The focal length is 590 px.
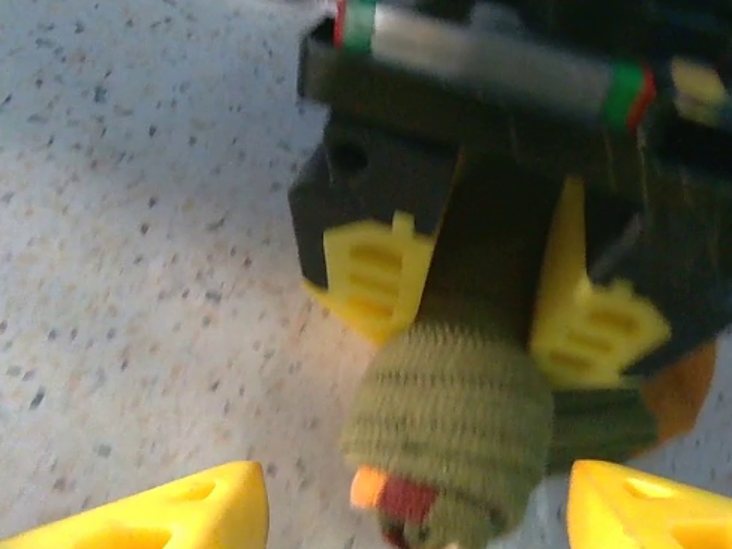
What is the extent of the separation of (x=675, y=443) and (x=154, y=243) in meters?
0.163

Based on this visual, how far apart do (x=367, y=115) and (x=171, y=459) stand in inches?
3.84

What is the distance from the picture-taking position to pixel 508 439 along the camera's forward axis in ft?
0.352

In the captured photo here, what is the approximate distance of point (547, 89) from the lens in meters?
0.071

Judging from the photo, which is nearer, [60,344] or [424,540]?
[424,540]

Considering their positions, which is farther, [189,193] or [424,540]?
[189,193]

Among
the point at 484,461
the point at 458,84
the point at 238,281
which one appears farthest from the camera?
the point at 238,281

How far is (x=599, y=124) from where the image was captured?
72 millimetres

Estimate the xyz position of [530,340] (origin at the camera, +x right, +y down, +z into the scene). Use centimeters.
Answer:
(3.4, 1.4, 12.0)

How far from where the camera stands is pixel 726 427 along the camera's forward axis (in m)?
0.182

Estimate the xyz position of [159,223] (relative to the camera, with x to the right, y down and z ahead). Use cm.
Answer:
(-5.5, -1.4, 16.0)

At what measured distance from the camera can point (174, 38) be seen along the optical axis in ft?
0.604

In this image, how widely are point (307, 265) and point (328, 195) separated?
0.079 ft

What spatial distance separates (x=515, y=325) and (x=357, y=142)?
2.16 inches

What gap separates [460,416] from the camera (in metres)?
0.109

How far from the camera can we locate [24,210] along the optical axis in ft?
0.499

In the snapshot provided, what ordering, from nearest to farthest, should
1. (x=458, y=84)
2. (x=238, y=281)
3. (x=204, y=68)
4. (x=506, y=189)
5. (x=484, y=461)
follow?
(x=458, y=84) → (x=484, y=461) → (x=506, y=189) → (x=238, y=281) → (x=204, y=68)

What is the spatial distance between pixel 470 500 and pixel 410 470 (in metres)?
0.012

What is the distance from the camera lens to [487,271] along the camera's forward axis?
0.404 feet

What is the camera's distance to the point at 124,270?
153mm

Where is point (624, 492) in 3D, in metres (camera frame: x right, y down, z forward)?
(0.034, 0.029, 0.075)

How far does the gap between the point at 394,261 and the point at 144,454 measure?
0.254 ft

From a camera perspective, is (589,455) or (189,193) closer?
(589,455)
